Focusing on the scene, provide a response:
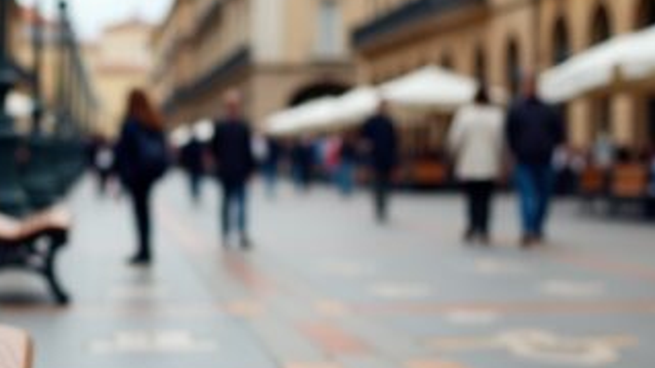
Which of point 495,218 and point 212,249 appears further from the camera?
point 495,218

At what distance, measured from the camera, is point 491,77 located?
3640 cm

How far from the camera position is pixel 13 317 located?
7698 mm

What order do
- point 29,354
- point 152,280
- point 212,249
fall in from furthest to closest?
point 212,249 > point 152,280 > point 29,354

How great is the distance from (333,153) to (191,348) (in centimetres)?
3381

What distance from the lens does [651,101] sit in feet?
90.6

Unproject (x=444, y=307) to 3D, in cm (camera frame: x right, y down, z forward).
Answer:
(74, 78, 847)

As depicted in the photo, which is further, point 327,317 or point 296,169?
point 296,169

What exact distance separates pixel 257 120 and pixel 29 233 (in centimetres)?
5061

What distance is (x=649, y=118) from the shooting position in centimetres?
2775

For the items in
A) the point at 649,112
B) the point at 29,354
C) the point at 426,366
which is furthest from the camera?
the point at 649,112

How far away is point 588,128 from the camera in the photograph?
2996 centimetres

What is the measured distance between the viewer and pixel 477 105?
14909 mm

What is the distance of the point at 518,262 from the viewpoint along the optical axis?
11.9 meters

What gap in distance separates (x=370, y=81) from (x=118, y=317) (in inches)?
1679

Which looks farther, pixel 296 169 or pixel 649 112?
pixel 296 169

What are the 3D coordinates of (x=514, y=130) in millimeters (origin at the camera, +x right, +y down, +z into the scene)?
(1953, -560, 14060)

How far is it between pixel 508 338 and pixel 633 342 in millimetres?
634

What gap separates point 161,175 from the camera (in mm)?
10869

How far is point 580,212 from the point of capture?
2172 cm

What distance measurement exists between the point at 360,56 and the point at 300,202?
2431 centimetres

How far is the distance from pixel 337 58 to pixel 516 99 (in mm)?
44716

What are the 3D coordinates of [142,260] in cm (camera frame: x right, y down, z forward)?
(-161, 66, 1137)
